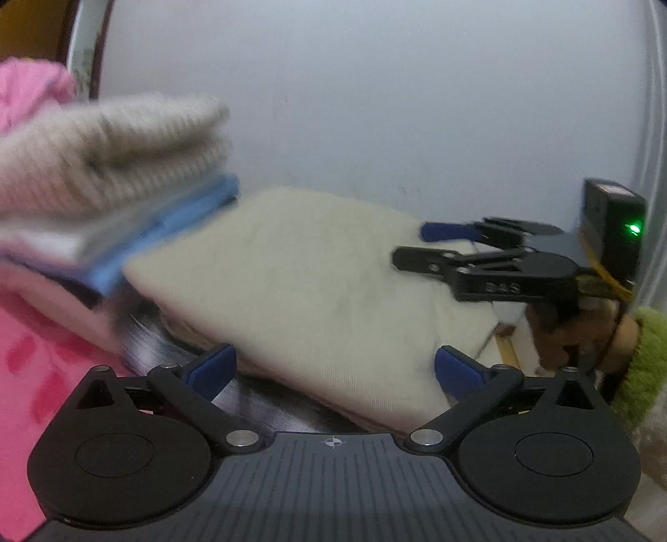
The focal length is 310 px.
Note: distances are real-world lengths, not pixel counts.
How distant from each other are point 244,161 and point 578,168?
134.0 cm

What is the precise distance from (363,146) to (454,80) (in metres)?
0.43

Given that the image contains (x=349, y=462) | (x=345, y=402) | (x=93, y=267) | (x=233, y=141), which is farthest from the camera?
(x=233, y=141)

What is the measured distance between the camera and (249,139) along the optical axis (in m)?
1.14

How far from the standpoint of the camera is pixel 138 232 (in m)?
0.21

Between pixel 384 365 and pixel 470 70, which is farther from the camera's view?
pixel 470 70

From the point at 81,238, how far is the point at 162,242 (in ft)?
0.23

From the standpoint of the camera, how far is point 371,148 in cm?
105.9

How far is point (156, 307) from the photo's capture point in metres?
0.20

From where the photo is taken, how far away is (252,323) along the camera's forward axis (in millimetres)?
167

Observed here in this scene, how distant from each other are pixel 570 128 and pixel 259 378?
1.30 meters

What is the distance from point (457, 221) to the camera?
1.08 m

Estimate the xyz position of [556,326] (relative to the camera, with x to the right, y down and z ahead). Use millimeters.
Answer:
(165, 38, 187)

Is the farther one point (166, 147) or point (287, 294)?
point (166, 147)

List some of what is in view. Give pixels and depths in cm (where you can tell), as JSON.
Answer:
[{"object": "folded cream garment", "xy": [313, 284], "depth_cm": 19.7}, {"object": "pink sheet", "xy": [42, 355]}, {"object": "green sleeve", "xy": [642, 367]}]

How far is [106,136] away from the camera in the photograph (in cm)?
16.4

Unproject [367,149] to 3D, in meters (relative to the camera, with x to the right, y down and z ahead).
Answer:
(0.118, -0.451, 1.065)

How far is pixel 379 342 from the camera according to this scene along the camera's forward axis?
6.27 inches
